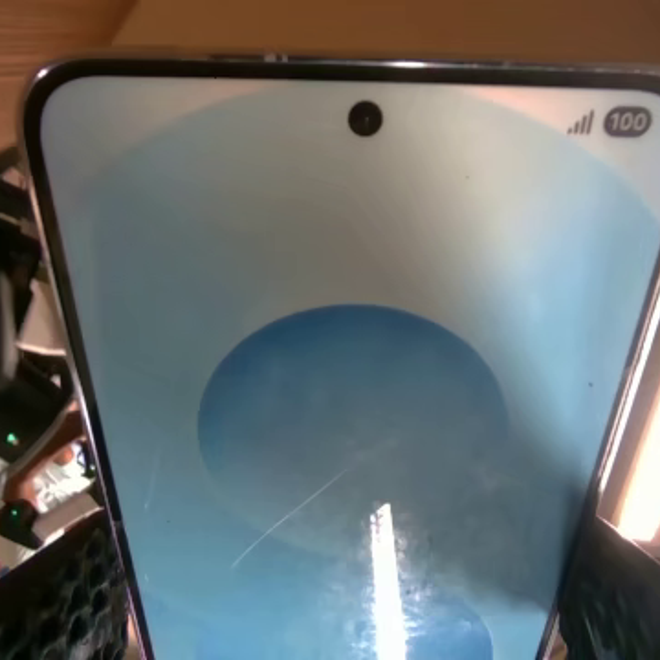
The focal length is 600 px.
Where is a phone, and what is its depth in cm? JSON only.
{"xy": [365, 241], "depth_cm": 6.5}
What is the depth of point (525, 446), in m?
0.077
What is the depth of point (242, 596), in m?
0.089
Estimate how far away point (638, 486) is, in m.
1.690
